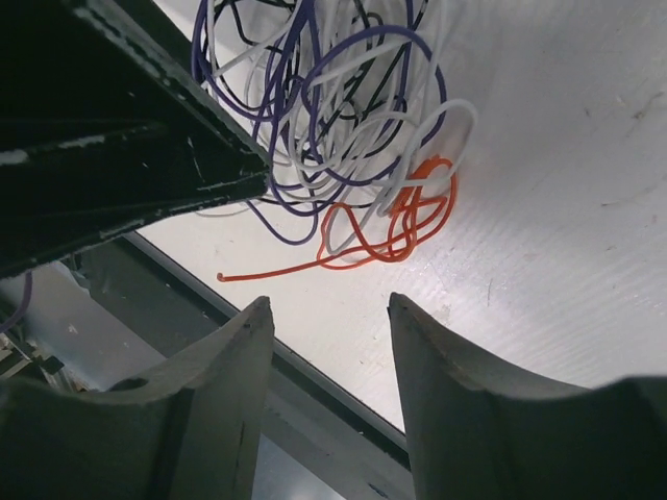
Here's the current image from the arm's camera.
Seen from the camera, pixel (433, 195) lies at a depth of 6.3 in.
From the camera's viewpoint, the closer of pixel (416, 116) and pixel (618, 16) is pixel (618, 16).
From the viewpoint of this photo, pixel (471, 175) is 5.8 in away.
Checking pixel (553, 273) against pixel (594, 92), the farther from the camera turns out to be pixel (553, 273).
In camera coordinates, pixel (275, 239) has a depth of 8.9 in.
